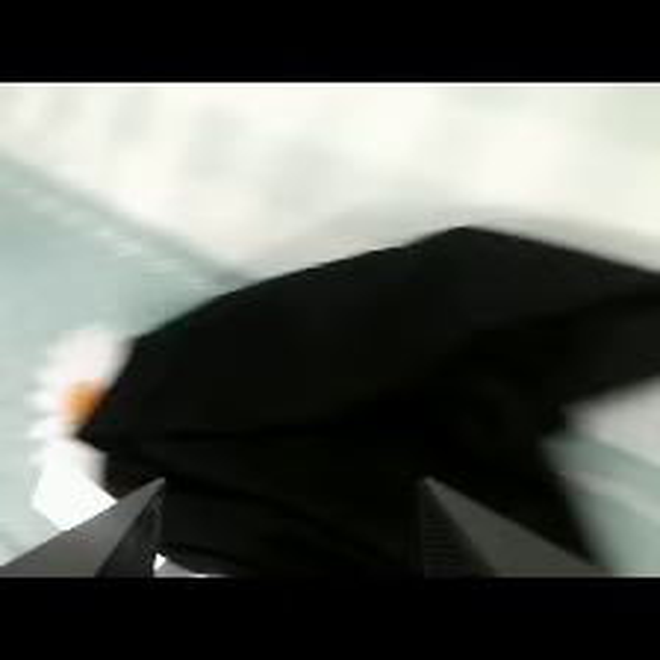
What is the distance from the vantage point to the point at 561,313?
1.029ft

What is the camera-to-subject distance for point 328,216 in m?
0.385

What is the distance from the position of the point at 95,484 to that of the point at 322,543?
0.654 ft

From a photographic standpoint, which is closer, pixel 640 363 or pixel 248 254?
pixel 640 363

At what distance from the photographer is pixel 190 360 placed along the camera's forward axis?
42.0 centimetres

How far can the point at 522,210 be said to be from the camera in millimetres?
325

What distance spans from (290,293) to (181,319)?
8.3cm

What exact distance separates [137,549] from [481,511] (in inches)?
3.39

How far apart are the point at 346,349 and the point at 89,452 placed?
0.745 feet

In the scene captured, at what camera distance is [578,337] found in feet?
1.029

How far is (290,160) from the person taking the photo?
39.8 cm

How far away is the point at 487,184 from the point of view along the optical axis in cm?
33.5

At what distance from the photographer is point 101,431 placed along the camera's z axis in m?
0.450

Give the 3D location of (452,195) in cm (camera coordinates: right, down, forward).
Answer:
(8.5, -8.7, 34.5)

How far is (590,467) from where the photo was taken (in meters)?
0.316

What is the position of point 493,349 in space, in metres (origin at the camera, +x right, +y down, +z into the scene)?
(0.101, -0.009, 0.330)

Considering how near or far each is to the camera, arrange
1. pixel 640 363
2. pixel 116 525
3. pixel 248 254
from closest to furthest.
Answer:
pixel 116 525, pixel 640 363, pixel 248 254

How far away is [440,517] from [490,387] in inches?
6.86

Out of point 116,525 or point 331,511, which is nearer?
point 116,525

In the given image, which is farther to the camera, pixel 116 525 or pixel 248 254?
pixel 248 254

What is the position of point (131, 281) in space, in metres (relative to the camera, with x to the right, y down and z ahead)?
(-0.108, -0.059, 0.470)

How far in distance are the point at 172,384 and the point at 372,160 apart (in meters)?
0.179

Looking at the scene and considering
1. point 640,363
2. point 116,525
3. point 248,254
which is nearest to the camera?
point 116,525
